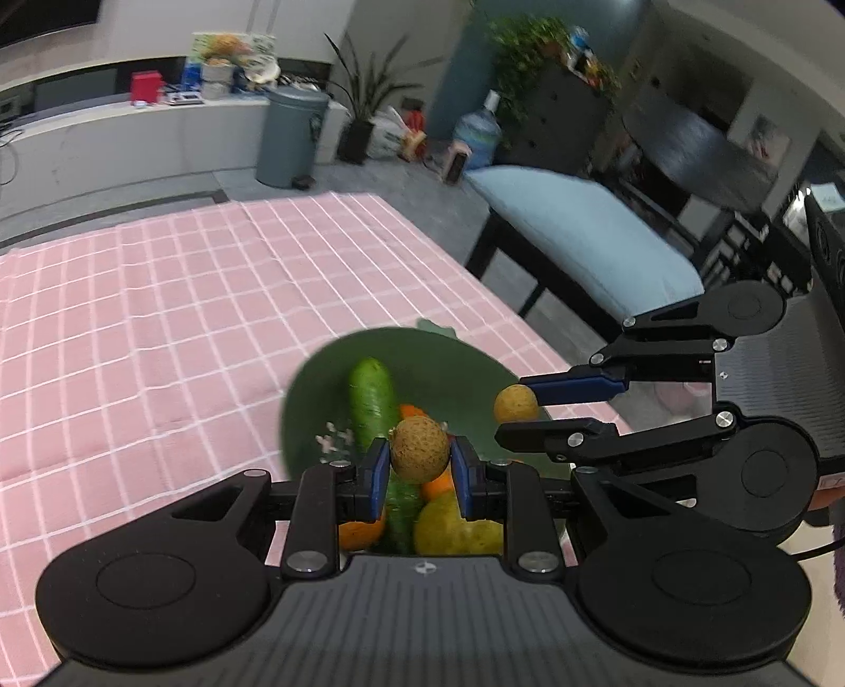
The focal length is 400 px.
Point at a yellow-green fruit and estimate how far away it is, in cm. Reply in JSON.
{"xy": [418, 439], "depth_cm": 14.7}
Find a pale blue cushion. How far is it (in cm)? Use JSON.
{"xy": [585, 230], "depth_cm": 56.5}
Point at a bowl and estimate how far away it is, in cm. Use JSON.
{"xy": [438, 373], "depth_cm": 30.6}
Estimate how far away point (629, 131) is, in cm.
74.7
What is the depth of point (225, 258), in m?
0.397
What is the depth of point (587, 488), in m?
0.089
